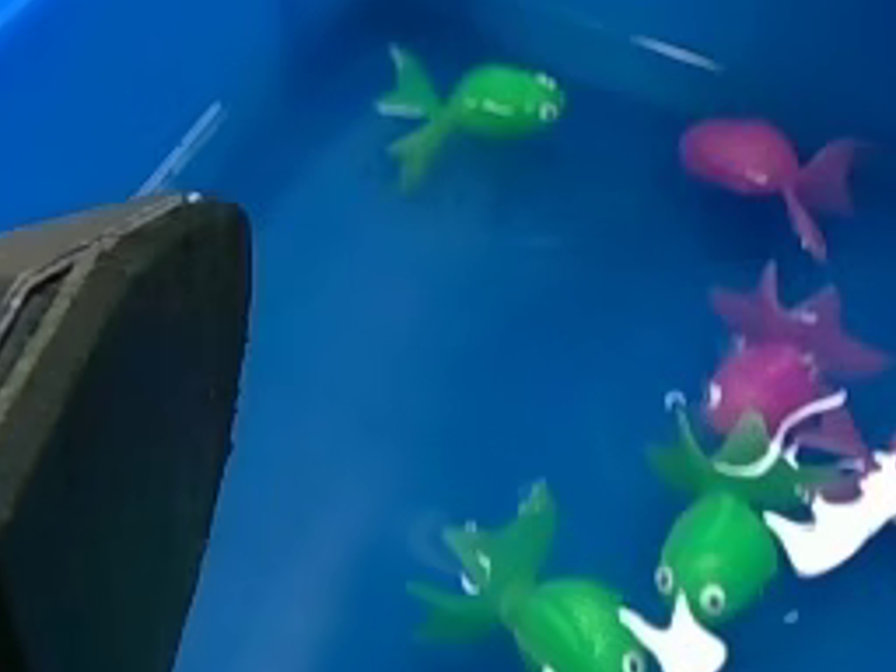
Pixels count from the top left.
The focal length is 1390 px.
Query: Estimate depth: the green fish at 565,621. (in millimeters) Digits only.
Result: 208
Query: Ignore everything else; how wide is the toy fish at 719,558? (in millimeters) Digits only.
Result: 18
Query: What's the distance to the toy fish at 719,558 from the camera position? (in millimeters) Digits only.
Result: 216
